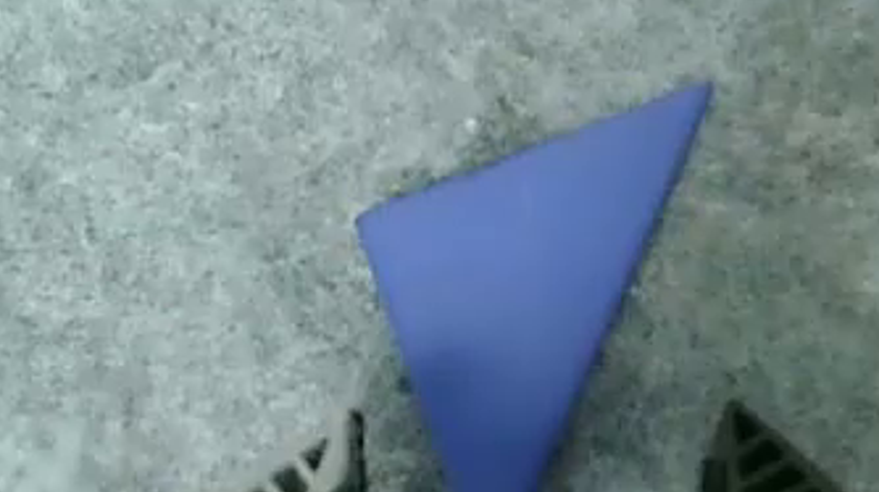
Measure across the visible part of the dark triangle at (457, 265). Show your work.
Real size ~ 3.0 cm
Edge pixels: (357, 221), (609, 334)
Size in pixels = sqrt((609 - 357)**2 + (334 - 221)**2) = 276 px
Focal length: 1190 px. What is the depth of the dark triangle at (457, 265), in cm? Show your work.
Distance from the camera = focal length * real size / size in pixels = 1190 * 3.0 / 276 = 12.9 cm
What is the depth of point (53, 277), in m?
0.135
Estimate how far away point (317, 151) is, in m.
0.135
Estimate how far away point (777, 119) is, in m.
0.135
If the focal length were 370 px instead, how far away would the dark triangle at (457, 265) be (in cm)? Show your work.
Distance from the camera = focal length * real size / size in pixels = 370 * 3.0 / 276 = 4.0 cm
